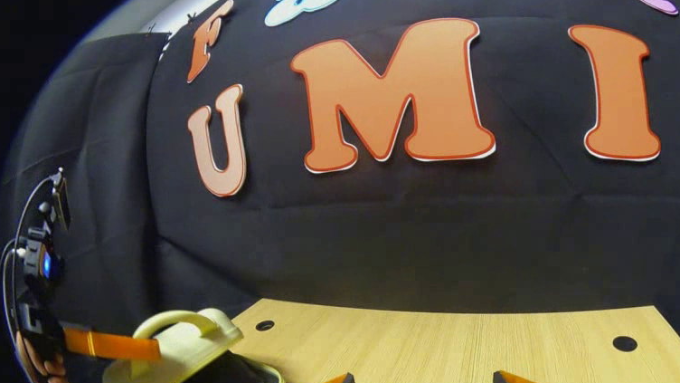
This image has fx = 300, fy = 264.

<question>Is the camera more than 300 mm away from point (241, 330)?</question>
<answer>yep</answer>
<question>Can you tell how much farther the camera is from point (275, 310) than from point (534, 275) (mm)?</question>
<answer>The difference in camera distance, point (275, 310) minus point (534, 275), is 324 mm.</answer>
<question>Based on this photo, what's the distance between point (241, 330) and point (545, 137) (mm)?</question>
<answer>Point (241, 330) and point (545, 137) sit about 851 mm from each other.</answer>
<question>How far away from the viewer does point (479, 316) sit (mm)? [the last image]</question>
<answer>Point (479, 316) lies at roughly 515 mm from the camera.</answer>
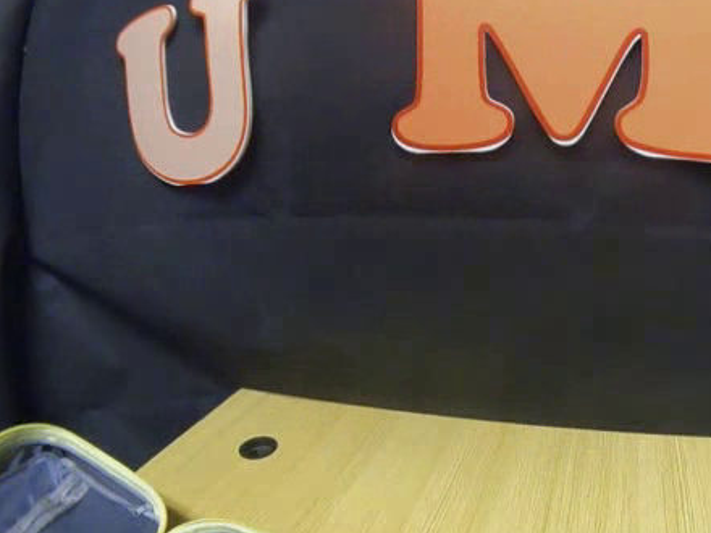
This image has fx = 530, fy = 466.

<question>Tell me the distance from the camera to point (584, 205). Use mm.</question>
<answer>Measured from the camera, point (584, 205) is 452 mm away.</answer>
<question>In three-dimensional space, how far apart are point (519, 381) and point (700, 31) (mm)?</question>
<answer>The estimated distance from point (700, 31) to point (519, 381) is 475 mm.</answer>
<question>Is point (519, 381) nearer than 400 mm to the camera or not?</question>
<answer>nope</answer>
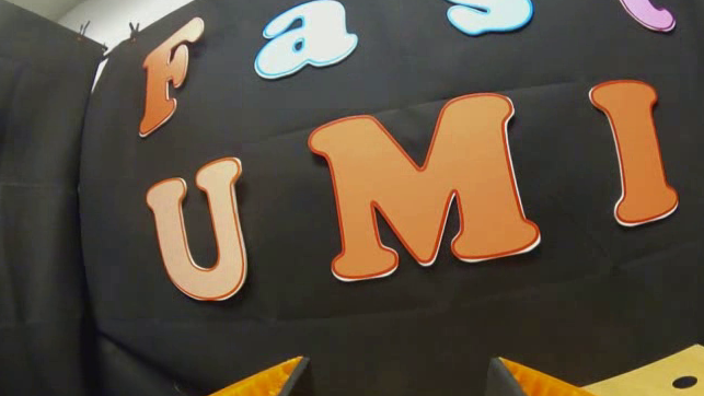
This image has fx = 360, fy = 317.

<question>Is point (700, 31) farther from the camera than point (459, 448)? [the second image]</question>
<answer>nope</answer>
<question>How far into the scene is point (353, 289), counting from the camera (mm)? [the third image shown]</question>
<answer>The distance between the lens and point (353, 289) is 610 mm.</answer>
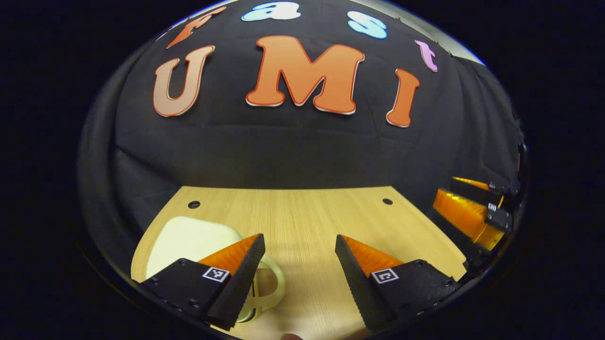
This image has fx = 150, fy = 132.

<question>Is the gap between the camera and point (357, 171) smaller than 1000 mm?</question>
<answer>yep</answer>
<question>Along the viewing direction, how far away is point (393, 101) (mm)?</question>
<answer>Point (393, 101) is at a depth of 474 mm.</answer>
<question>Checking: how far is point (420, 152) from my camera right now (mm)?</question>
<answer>Point (420, 152) sits 644 mm from the camera.</answer>
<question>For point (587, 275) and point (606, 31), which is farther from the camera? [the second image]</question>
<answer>Depth comparison of point (587, 275) and point (606, 31): the farther is point (587, 275).</answer>
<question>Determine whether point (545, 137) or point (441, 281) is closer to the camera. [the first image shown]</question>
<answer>Checking point (545, 137) against point (441, 281), the one with less depth is point (545, 137).</answer>
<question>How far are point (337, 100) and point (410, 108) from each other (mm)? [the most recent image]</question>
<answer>The real-world distance between point (337, 100) and point (410, 108) is approximately 365 mm.</answer>
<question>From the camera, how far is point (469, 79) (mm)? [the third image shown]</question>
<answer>Measured from the camera, point (469, 79) is 559 mm away.</answer>
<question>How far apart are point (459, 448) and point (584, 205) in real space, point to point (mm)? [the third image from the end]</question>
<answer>The distance separating point (459, 448) and point (584, 205) is roughly 357 mm.</answer>
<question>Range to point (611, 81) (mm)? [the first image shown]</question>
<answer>The distance from the camera to point (611, 81) is 293 mm.</answer>
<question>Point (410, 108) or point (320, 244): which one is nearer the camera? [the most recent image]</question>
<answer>Measured from the camera, the closer of point (410, 108) and point (320, 244) is point (320, 244).</answer>
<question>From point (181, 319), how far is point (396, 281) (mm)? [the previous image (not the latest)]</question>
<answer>Going straight from point (181, 319) to point (396, 281) covers 547 mm.</answer>
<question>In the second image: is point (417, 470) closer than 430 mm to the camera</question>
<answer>nope</answer>
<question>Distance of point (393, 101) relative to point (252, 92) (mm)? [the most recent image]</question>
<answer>The Euclidean distance from point (252, 92) to point (393, 101) measures 539 mm.</answer>
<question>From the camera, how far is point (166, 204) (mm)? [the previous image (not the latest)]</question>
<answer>In camera coordinates, point (166, 204) has a depth of 744 mm.</answer>
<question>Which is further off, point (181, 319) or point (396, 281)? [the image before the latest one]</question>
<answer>Of the pair point (181, 319) and point (396, 281), the one farther out is point (181, 319).</answer>
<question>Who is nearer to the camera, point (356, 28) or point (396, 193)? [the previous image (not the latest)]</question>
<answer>Between point (396, 193) and point (356, 28), the nearer to the camera turns out to be point (396, 193).</answer>
